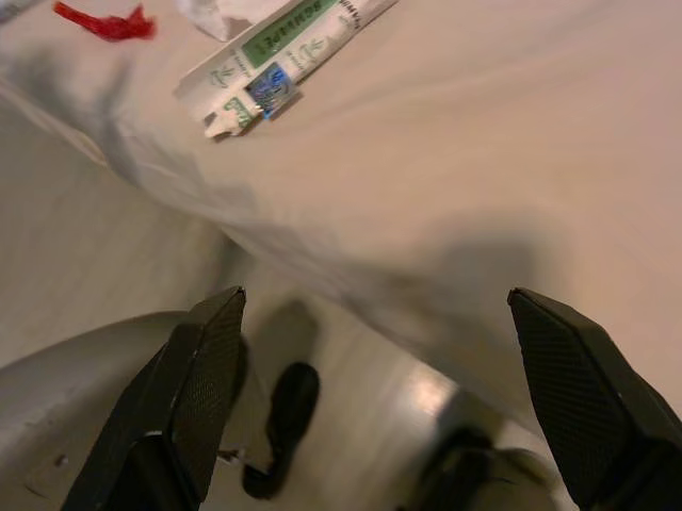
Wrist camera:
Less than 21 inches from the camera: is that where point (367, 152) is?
Yep
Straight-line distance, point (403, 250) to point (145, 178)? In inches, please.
Going straight from point (403, 250) to point (145, 178) covers 9.3 inches.
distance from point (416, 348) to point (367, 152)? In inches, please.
In the real scene, point (416, 348) and point (367, 152) are separated by 4.6 inches, point to point.
